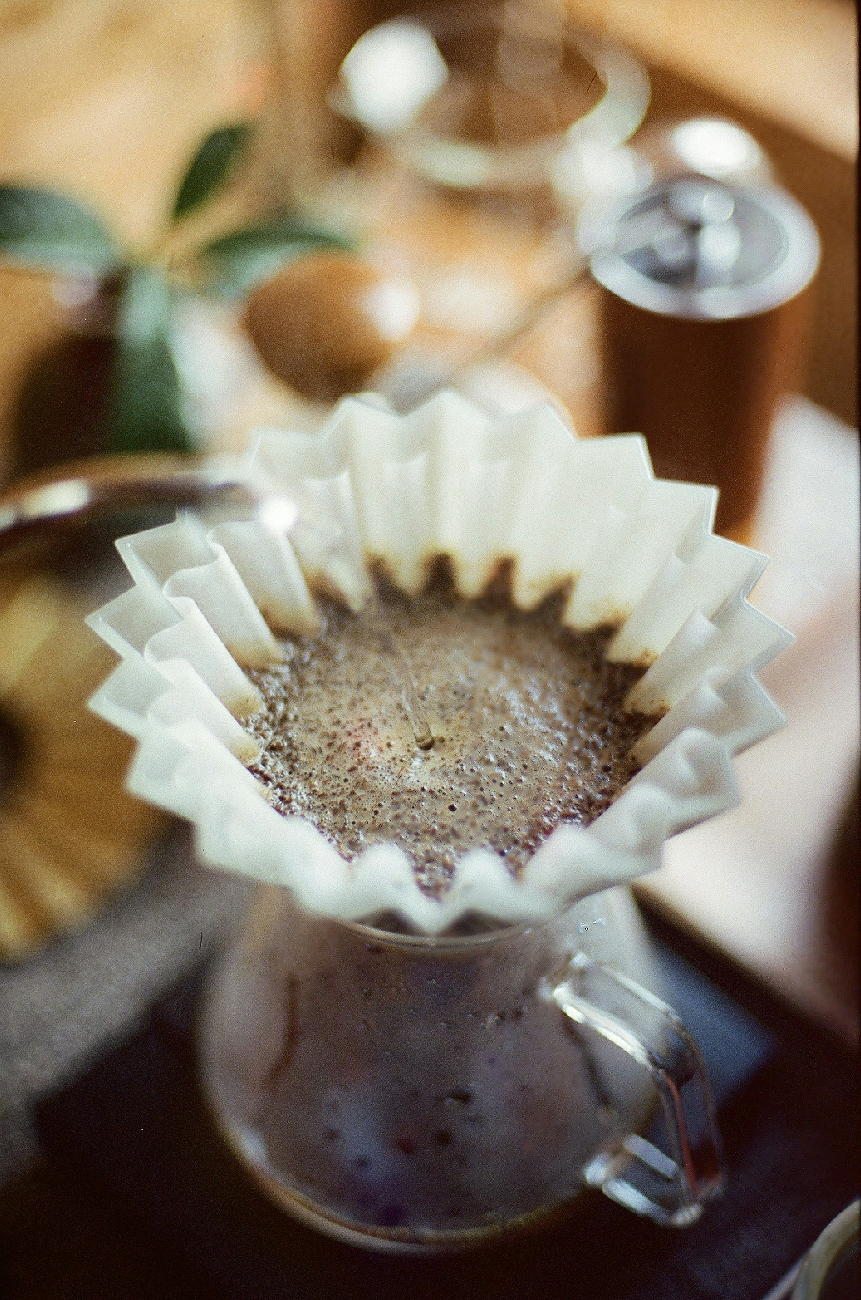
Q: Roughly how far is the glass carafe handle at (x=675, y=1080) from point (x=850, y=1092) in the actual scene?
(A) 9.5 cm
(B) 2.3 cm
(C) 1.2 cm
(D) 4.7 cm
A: (A) 9.5 cm
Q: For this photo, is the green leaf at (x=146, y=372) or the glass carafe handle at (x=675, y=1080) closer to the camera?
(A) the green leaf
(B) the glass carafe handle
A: (B) the glass carafe handle
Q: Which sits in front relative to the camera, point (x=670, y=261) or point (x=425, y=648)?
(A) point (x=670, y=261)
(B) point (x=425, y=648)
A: (B) point (x=425, y=648)
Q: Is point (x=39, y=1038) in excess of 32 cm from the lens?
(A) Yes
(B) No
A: (A) Yes
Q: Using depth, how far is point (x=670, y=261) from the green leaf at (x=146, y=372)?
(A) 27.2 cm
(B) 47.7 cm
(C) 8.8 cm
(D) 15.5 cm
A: (D) 15.5 cm
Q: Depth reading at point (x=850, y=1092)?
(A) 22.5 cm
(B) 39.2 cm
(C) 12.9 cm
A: (B) 39.2 cm
